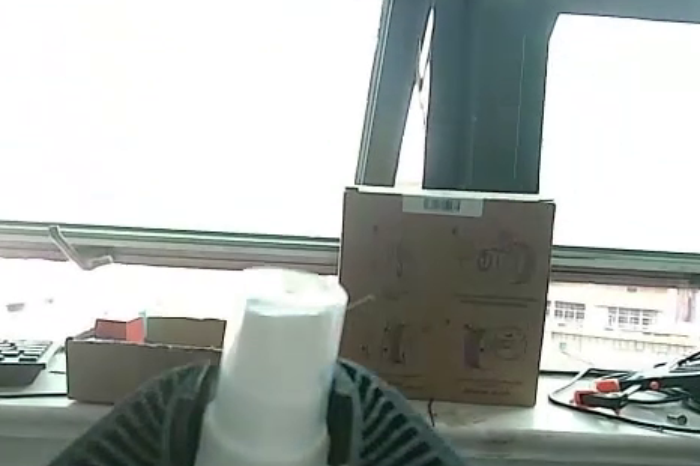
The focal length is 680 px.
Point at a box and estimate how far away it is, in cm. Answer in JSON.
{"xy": [443, 271], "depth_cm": 58.9}
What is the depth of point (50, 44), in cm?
86.7
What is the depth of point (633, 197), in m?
0.948
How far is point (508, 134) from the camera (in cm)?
77.2
